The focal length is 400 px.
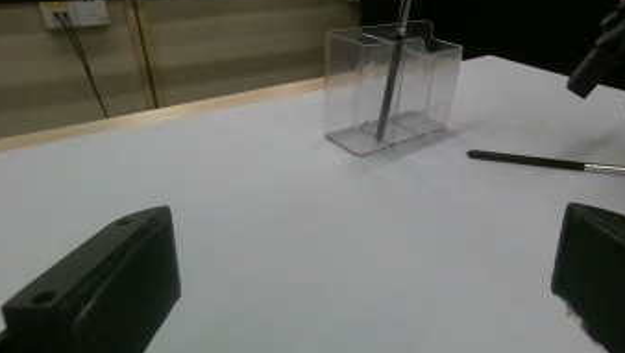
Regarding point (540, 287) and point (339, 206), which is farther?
point (339, 206)

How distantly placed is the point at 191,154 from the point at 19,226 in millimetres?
140

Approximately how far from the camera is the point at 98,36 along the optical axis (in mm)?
1298

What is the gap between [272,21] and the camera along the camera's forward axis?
162.4 centimetres

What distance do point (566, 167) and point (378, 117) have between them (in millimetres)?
177

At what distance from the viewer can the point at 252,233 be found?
0.898 feet

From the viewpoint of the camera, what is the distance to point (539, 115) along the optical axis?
46.4 cm

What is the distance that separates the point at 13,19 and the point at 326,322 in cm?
136.8

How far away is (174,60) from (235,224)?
134.7 cm

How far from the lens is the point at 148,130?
0.414 meters

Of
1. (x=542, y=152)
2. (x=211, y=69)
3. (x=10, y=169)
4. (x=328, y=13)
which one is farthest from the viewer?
(x=328, y=13)

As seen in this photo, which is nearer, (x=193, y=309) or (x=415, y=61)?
(x=193, y=309)

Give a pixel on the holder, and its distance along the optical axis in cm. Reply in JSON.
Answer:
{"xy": [394, 87], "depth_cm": 35.3}

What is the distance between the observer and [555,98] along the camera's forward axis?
0.513 meters

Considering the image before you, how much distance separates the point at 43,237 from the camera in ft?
0.882

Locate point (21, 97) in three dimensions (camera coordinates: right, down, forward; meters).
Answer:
(-0.874, -0.237, 1.237)

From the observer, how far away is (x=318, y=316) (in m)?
0.212

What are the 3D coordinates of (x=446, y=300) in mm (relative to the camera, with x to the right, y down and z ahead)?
(76, 71, 222)
